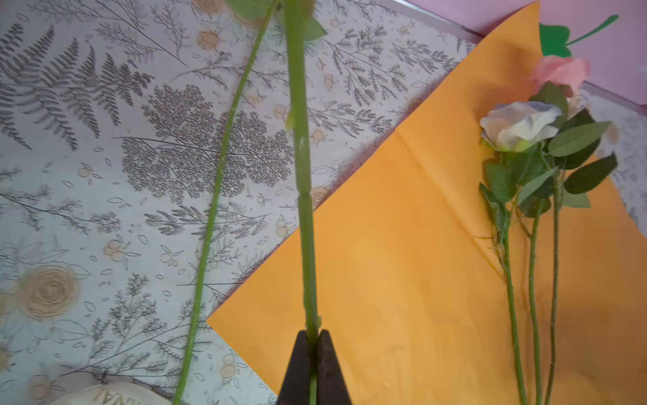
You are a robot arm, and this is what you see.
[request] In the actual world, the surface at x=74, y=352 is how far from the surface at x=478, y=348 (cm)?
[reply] 41 centimetres
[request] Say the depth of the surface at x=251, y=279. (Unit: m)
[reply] 0.22 metres
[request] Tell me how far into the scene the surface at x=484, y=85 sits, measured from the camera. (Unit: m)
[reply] 0.32 metres
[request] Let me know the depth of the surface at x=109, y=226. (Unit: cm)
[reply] 19 centimetres
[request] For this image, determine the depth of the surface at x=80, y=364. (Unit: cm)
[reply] 18 centimetres
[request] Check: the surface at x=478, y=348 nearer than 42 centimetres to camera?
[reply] Yes
